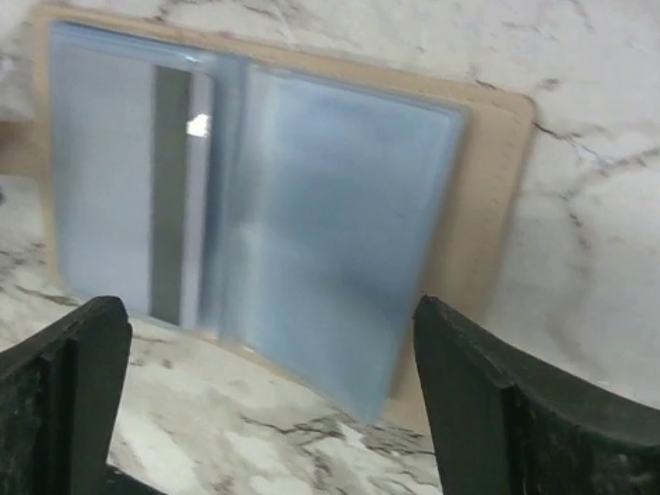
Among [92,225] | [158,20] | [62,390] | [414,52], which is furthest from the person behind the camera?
[92,225]

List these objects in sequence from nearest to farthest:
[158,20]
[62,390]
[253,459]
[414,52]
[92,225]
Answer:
[62,390] → [414,52] → [158,20] → [92,225] → [253,459]

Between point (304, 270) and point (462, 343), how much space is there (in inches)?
3.07

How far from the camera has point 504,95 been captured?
151mm

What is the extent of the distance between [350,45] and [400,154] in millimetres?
32

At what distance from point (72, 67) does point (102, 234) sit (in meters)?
0.054

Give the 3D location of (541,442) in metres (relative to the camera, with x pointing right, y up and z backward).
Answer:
(0.026, -0.024, -0.076)

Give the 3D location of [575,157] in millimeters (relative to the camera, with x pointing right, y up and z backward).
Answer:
(59, 22, -151)

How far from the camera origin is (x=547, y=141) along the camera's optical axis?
15.2 cm

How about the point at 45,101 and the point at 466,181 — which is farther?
the point at 45,101

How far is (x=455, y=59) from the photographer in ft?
0.498

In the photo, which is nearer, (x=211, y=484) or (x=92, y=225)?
(x=92, y=225)

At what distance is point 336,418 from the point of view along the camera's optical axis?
0.686 ft

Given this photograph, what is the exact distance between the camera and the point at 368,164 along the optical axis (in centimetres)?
16.9

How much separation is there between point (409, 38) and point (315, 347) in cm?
9.4

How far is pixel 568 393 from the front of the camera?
0.289ft

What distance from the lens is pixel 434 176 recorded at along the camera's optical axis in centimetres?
16.5

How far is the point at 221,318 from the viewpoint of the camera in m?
0.203

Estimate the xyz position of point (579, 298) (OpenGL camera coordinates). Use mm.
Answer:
(65, -13, -163)

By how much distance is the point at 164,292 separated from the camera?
200mm

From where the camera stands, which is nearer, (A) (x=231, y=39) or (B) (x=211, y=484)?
(A) (x=231, y=39)

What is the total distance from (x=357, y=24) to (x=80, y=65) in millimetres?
87

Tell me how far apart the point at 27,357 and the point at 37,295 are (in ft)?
0.534
